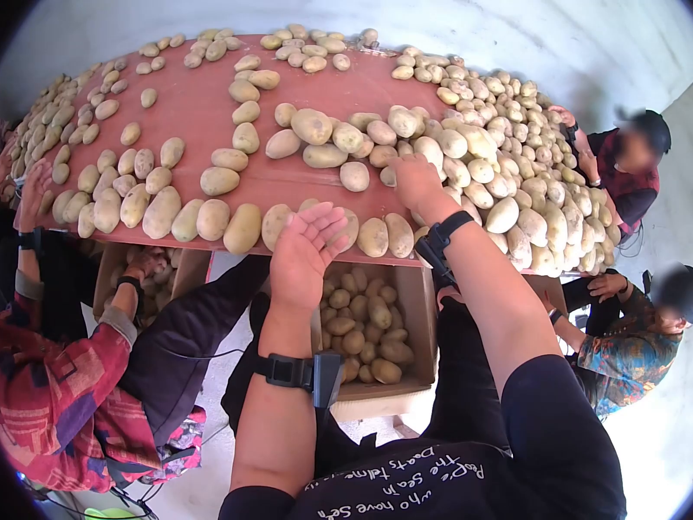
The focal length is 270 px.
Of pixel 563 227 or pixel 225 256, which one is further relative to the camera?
pixel 225 256

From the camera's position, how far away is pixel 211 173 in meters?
0.416

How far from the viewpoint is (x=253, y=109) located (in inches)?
19.29

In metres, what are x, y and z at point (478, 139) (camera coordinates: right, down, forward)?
(0.258, -0.238, 0.440)

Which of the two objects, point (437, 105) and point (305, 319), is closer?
point (305, 319)

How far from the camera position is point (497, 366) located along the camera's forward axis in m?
0.266

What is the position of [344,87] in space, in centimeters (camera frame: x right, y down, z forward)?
(-1.2, -45.5, 59.9)

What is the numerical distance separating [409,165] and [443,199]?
0.318 feet

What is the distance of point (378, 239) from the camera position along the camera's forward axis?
0.441m

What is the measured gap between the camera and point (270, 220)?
41.7 cm

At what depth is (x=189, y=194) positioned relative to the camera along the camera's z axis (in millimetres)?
439

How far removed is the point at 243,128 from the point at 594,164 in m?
1.136

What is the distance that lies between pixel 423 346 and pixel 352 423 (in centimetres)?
36.6

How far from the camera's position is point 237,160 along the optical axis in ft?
1.435

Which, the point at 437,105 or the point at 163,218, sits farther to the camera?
the point at 437,105

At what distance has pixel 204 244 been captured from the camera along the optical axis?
1.419 ft

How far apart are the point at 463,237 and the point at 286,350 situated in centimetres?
25.9

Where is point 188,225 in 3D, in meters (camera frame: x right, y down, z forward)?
(-0.268, -0.056, 0.393)

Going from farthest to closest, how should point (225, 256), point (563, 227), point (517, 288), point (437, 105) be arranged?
point (225, 256)
point (437, 105)
point (563, 227)
point (517, 288)

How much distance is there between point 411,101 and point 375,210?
0.375 meters

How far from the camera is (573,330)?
0.544m

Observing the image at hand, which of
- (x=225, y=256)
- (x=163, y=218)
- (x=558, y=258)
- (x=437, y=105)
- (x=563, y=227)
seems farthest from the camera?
(x=225, y=256)

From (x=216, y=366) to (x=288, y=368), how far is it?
604 mm
